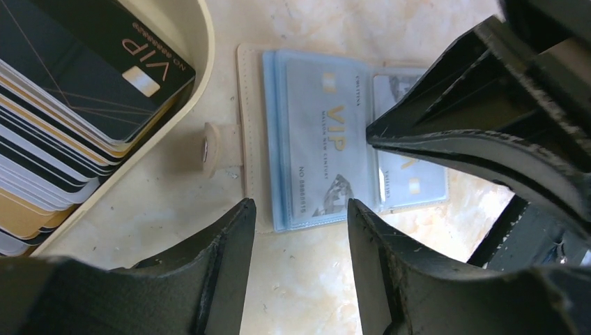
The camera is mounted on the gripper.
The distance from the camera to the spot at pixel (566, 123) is 9.0 centimeters.
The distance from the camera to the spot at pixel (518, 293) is 3.7 centimeters.
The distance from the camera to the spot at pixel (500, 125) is 11.2 centimeters.
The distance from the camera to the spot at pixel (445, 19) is 23.4 centimeters.
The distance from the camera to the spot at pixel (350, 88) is 18.0 centimeters.
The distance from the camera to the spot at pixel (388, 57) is 20.6 centimeters.
